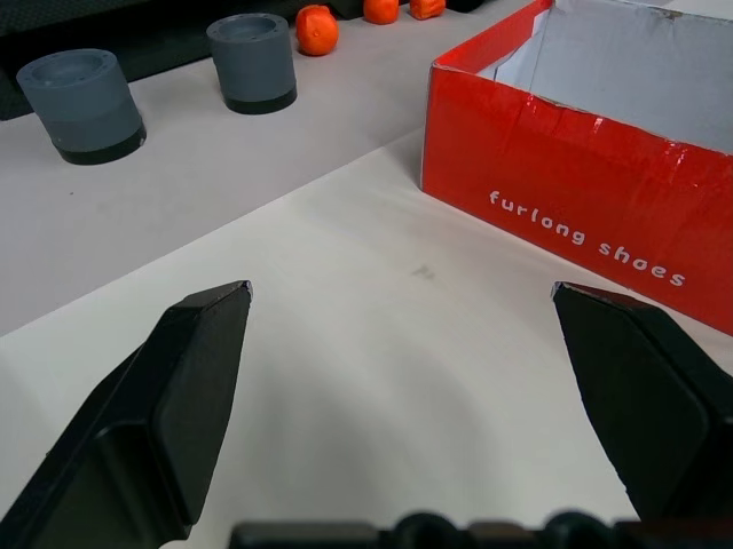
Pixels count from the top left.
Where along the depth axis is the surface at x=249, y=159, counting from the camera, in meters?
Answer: Estimated at 0.318 m.
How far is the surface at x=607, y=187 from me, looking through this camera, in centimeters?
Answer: 20.5 cm from the camera.
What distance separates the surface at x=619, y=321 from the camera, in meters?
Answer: Around 0.079 m.
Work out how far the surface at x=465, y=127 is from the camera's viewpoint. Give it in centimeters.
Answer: It's 23.6 cm away.
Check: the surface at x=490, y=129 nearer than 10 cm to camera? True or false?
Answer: false
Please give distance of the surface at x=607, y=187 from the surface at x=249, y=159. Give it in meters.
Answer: approx 0.228 m
